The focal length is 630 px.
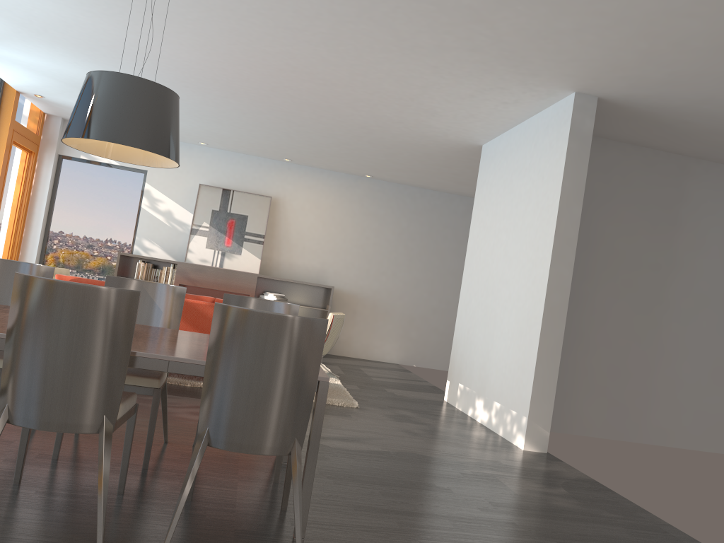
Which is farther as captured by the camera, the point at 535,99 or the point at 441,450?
the point at 535,99

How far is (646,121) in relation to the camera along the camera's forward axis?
597cm

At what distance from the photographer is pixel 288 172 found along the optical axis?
424 inches

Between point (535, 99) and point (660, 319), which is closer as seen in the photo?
point (535, 99)

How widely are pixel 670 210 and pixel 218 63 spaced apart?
5.02 metres

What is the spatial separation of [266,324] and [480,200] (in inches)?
213

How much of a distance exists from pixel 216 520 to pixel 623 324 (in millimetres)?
5224

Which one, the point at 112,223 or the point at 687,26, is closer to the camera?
the point at 687,26

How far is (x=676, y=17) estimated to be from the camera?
3.98m

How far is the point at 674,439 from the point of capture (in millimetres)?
6758

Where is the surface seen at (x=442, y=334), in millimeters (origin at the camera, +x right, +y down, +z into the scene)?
(1433, 1215, 11195)

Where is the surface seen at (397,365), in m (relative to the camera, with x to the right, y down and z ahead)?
(0.61, 1.71, 10.71)

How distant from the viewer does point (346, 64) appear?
18.8 ft

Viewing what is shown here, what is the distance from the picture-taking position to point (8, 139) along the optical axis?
8736 mm

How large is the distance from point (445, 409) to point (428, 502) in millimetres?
3442

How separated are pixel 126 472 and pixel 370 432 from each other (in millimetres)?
2509

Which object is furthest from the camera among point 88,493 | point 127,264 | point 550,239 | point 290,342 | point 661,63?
point 127,264

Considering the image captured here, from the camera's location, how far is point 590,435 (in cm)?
659

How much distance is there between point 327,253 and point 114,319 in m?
8.45

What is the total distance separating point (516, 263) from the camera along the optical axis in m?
6.14

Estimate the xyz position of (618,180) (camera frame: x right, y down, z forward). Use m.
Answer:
(2.74, -0.91, 6.70)

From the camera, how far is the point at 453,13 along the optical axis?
4.42 metres

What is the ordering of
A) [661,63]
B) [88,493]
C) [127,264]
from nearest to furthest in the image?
[88,493] → [661,63] → [127,264]
